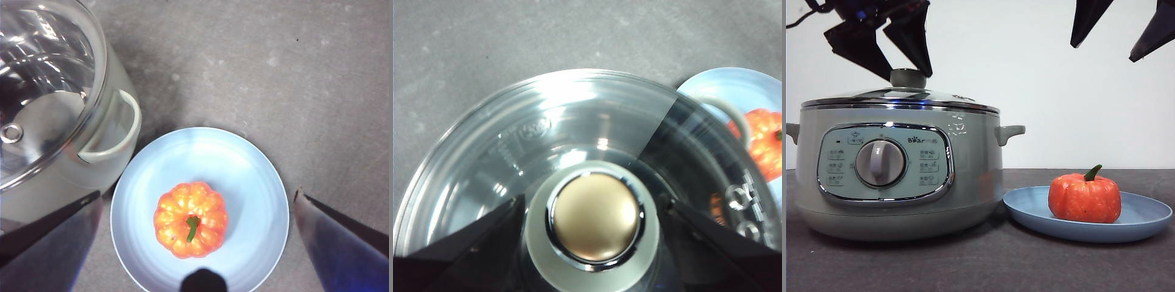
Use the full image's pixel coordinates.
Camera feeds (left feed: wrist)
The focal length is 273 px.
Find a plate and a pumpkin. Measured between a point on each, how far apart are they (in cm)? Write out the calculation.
Plate: at (243, 171), depth ≈ 34.4 cm
Pumpkin: at (190, 219), depth ≈ 27.1 cm
Gap in the image plane ≈ 7.7 cm
Depth gap = 34.4 - 27.1 = 7.3 cm
Distance = √(gap in the image plane² + depth gap²) = √(7.7² + 7.3²) = 10.6 cm
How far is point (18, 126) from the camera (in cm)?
37.6
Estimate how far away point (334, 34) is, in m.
0.423
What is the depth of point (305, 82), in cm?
39.3
